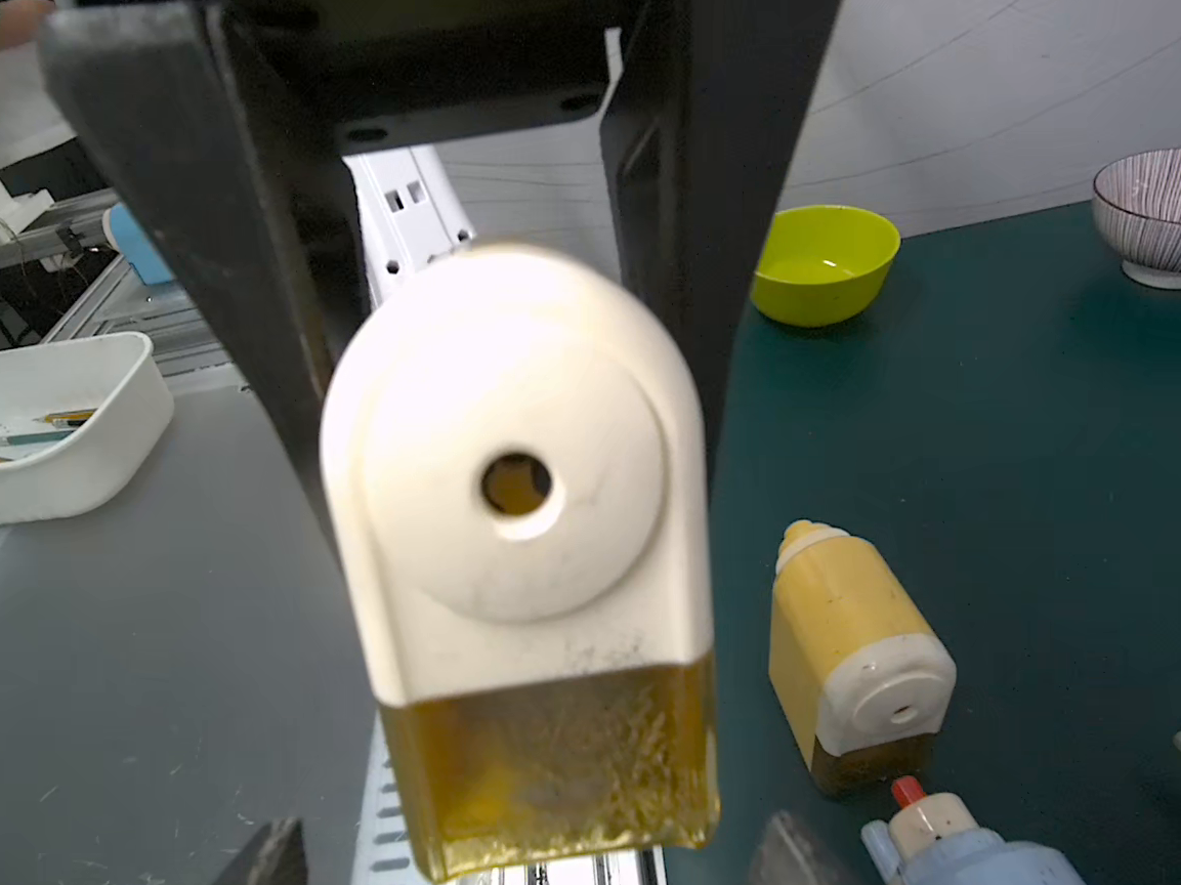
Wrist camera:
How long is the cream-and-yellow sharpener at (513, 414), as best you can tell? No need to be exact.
76 mm
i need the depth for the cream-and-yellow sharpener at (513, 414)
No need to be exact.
72 mm
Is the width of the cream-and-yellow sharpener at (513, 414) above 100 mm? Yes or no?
No
